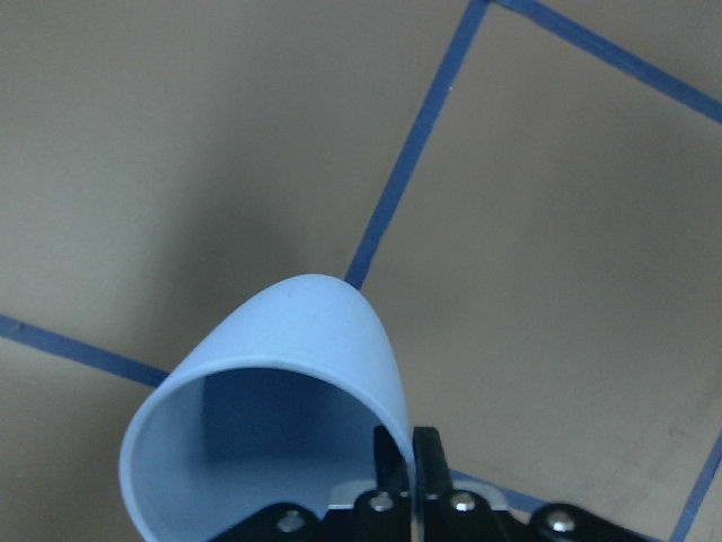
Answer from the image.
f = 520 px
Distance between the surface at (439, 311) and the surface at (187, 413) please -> 13.3 cm
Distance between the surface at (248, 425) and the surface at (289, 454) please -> 2.0 cm
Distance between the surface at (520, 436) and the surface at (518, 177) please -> 13.6 cm
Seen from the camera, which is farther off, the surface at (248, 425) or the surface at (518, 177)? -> the surface at (518, 177)
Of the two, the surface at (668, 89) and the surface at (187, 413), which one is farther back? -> the surface at (668, 89)
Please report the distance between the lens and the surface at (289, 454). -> 19.7 cm
